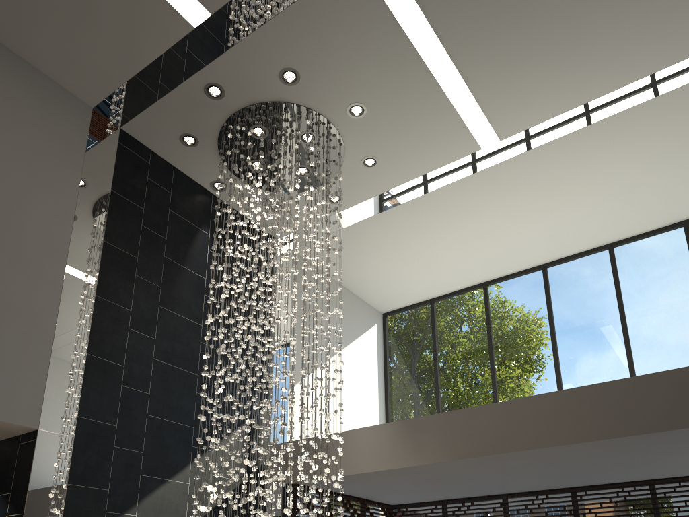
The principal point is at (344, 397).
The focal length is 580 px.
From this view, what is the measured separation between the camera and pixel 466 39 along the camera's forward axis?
4.81 metres

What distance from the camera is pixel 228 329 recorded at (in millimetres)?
6442

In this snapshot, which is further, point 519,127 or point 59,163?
point 519,127

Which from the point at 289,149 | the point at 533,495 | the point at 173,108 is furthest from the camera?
the point at 533,495

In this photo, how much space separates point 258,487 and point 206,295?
271cm

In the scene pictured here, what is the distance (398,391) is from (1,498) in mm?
5752

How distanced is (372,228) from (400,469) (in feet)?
10.4

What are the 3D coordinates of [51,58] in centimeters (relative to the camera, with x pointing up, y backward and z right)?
(290, -497, -251)

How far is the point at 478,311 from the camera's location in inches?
336

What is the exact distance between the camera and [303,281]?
16.1 ft

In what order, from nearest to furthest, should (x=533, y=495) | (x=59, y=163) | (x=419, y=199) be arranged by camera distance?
(x=59, y=163)
(x=419, y=199)
(x=533, y=495)

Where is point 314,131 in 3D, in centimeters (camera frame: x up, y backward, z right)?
(264, -575, -30)

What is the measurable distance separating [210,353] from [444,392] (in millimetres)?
3763

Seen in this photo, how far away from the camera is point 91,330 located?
5.02m

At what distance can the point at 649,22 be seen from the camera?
184 inches

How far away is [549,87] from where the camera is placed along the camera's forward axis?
5268 mm

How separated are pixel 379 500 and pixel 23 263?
17.1ft

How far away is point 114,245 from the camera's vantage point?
17.7ft

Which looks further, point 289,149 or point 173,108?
point 289,149

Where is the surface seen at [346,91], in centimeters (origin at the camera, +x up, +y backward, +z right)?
(280, -531, 2)

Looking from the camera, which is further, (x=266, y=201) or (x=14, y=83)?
(x=266, y=201)

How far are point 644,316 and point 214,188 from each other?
539 cm

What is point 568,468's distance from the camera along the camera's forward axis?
598cm
